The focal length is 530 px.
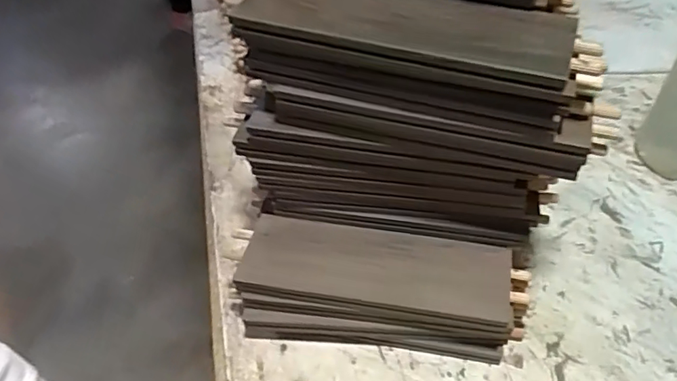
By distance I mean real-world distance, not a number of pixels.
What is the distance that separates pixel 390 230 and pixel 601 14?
0.494 m

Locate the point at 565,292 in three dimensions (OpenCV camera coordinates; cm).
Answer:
(19.5, 8.8, 43.7)

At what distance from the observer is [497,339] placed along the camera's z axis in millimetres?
388

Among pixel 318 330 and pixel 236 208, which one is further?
pixel 236 208

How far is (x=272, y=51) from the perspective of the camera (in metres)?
0.337

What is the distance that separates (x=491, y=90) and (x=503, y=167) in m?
0.065

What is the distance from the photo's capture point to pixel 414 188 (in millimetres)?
388

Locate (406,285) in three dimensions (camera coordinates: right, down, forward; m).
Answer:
(0.050, 0.070, 0.386)

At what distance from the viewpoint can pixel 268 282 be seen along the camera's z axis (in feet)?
1.318

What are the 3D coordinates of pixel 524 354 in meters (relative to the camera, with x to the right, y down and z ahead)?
(0.146, 0.130, 0.403)

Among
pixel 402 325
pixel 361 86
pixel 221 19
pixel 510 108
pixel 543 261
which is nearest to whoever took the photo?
pixel 510 108

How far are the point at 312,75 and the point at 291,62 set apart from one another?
0.59 inches

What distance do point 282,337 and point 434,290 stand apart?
0.134m

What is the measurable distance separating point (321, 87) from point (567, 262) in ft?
0.911

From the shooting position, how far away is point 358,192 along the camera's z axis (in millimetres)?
405

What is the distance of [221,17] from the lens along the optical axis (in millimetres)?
822

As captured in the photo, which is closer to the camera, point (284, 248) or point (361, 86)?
point (361, 86)

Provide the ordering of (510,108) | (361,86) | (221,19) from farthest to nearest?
(221,19) → (361,86) → (510,108)

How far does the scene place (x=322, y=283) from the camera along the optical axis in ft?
1.299

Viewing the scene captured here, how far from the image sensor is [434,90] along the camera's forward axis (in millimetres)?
309

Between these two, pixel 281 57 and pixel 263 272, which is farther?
pixel 263 272

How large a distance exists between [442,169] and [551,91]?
0.106 meters

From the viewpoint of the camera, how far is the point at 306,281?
39.9cm
